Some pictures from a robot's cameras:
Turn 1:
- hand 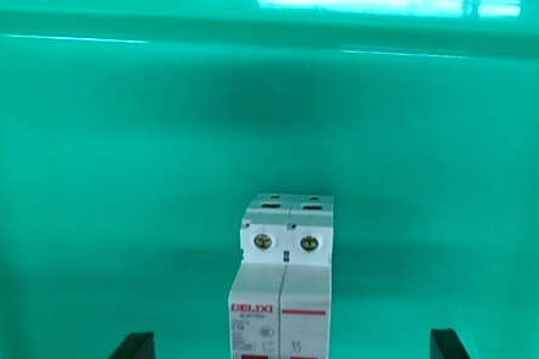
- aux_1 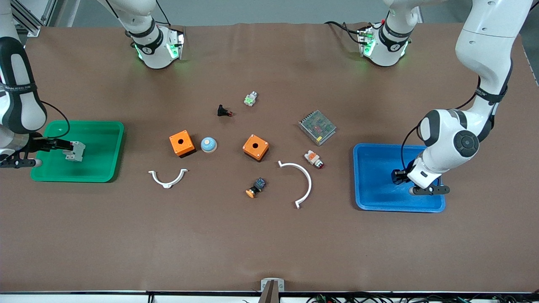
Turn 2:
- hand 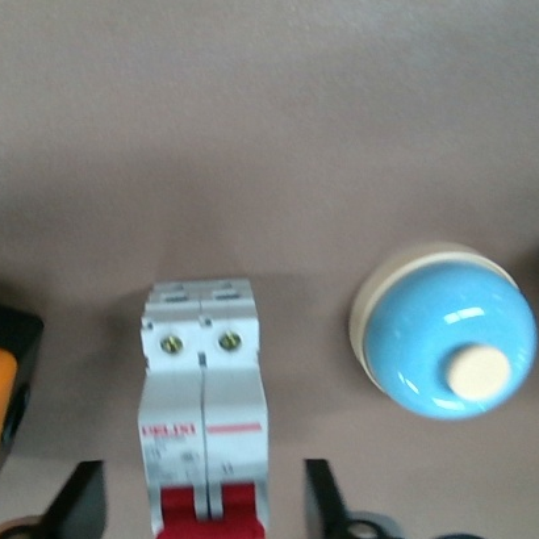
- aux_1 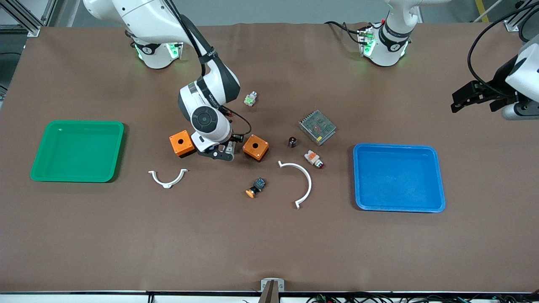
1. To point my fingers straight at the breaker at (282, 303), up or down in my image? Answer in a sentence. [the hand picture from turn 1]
Go up.
